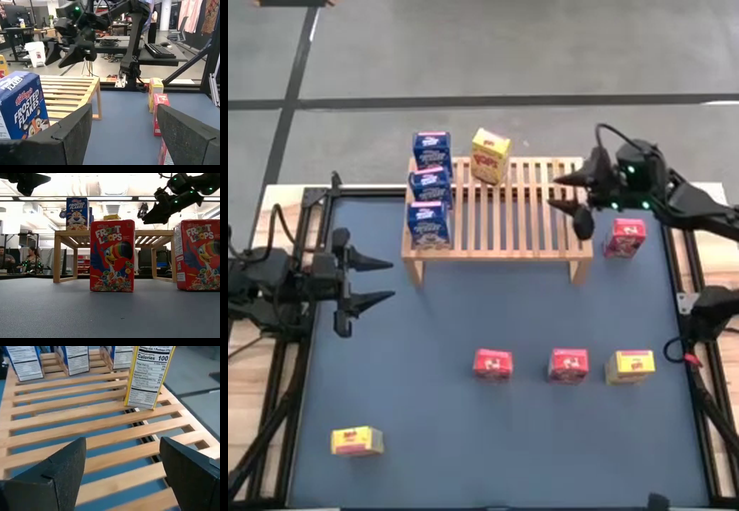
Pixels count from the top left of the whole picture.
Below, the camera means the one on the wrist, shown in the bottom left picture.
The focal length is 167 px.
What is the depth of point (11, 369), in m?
0.300
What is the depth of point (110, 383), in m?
0.273
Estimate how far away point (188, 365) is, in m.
2.497
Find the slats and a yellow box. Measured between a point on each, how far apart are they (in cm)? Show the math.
Slats: at (76, 426), depth: about 20.2 cm
Yellow box: at (150, 367), depth: about 18.3 cm
Offset across the image: about 10.8 cm
Depth offset = 20.2 - 18.3 = 1.9 cm
Total distance = sqrt(offset across the image^2 + depth offset^2) = sqrt(10.8^2 + 1.9^2) = 11.0 cm
